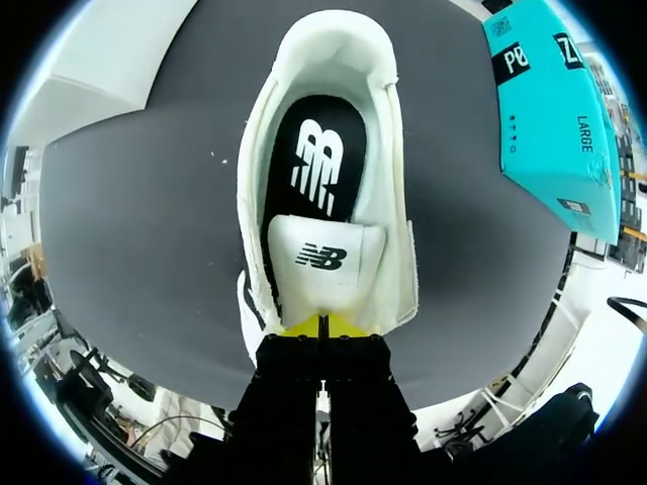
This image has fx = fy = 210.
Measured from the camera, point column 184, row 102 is fourteen centimetres away.
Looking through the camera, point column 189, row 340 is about nineteen centimetres away.
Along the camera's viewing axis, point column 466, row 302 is twenty-two centimetres out.
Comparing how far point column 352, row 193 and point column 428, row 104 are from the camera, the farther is point column 428, row 104.
